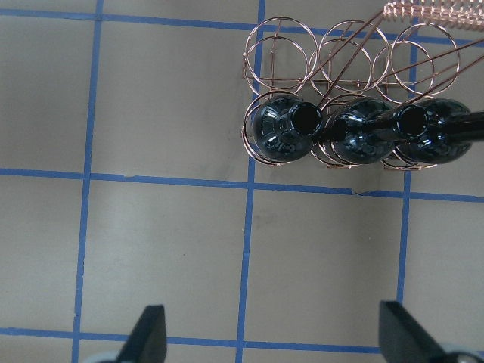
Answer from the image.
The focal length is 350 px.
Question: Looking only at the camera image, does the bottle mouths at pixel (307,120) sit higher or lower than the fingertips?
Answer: higher

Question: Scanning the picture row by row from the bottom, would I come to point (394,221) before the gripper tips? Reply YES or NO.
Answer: NO

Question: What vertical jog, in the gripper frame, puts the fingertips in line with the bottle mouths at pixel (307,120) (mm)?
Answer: 95 mm up

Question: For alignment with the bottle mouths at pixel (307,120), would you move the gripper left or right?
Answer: right

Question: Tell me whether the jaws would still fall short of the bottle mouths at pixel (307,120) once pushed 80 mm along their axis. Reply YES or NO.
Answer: YES

